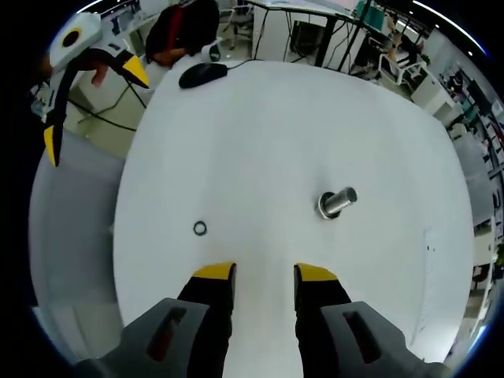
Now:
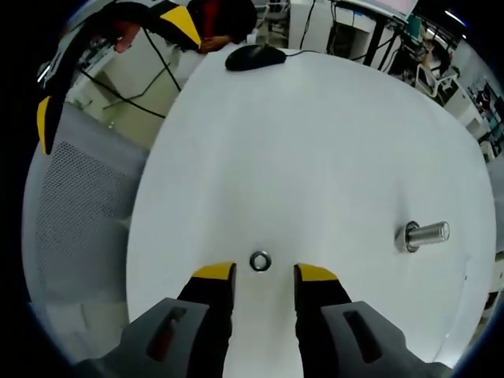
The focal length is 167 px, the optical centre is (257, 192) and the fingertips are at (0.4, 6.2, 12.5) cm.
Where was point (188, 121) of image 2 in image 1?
[152, 136]
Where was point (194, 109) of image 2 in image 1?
[156, 125]
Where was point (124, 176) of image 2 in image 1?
[106, 183]
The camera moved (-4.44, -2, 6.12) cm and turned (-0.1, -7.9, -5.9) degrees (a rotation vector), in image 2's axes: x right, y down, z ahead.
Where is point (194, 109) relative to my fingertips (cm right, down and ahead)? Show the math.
Match in image 1: (156, 125)
Lens distortion: too large to triangulate
Depth by eye ≈ 20.7 cm
Right of the camera ≈ -9.2 cm
Down from the camera ≈ -12.1 cm
Offset = (right, down, depth) - fingertips = (-9.2, -12.1, 20.7) - (0.4, 6.2, 12.5) = (-9.6, -18.3, 8.2) cm
Between the fingers? no
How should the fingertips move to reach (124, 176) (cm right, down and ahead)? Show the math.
Match in image 1: (106, 183)
Lens distortion: too large to triangulate
Depth by eye ≈ 16.6 cm
Right of the camera ≈ -17.5 cm
Down from the camera ≈ -2.2 cm
Offset = (right, down, depth) - fingertips = (-17.5, -2.2, 16.6) - (0.4, 6.2, 12.5) = (-17.9, -8.4, 4.1) cm
Between the fingers? no
